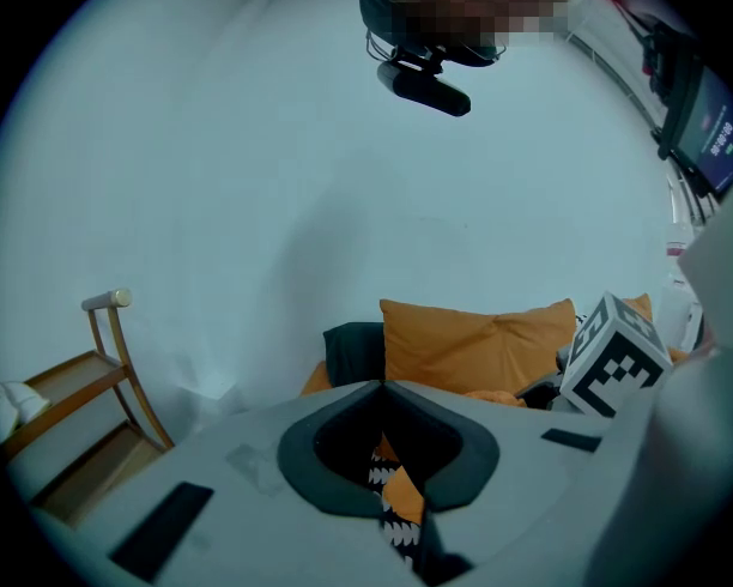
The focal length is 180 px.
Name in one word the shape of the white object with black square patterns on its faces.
Cube

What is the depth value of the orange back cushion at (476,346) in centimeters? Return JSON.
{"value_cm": 28.7}

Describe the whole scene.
A wide, fisheye view shows a room with a plain pale wall and orange and dark green cushions in front of it. A wooden shelved stand or cart is on the left, and a cube with black and white marker patterns is on the right. Dark gripper parts fill the lower foreground, with a screen at the upper right and a dark device hanging at the top.

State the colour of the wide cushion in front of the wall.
The wide cushion is orange.

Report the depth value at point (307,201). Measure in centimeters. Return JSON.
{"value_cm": 42.6}

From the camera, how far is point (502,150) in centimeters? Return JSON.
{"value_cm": 37.4}

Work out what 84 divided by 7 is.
It is 12.

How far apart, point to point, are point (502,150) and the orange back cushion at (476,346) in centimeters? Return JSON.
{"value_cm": 57.9}

